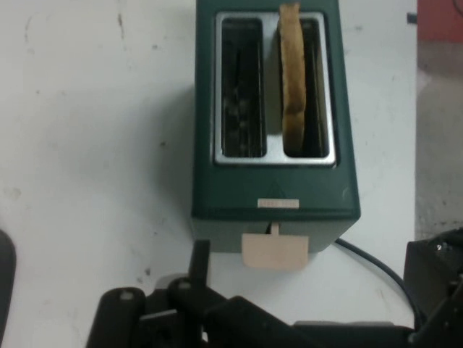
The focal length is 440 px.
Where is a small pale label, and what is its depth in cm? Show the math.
Location: (273, 203)
Edge pixels: (257, 203), (299, 203)
Size in pixels = 299 - 257 = 42 px
Actual size ~ 3.0 cm
Distance from the camera = focal length * actual size / size in pixels = 440 * 3.0 / 42 = 31.4 cm
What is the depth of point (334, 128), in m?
0.348
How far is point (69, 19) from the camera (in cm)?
56.2
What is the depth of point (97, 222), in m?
0.473
